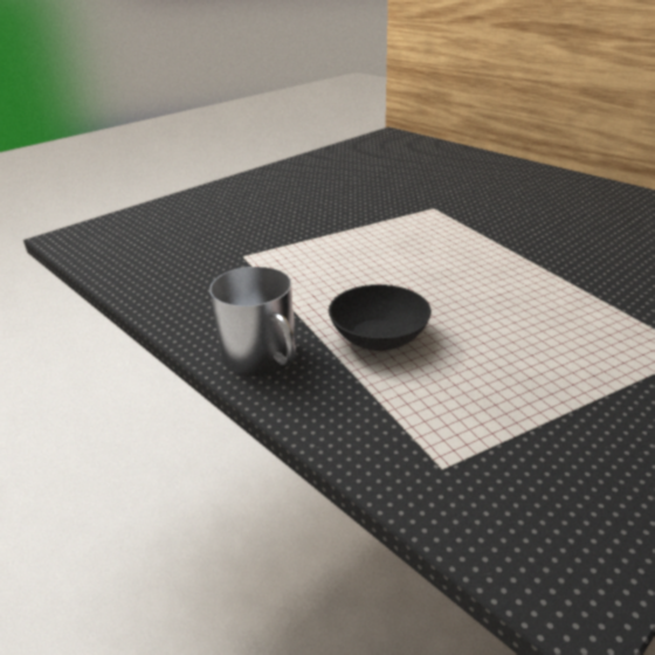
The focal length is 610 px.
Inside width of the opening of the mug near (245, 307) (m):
0.093
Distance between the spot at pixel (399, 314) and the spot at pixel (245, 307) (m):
0.231
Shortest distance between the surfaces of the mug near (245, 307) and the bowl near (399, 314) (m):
0.044
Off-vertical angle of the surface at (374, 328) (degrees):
89
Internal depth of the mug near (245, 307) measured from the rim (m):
0.090
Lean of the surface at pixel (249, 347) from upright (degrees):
1
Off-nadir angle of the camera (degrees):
57
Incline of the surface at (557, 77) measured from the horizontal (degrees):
90
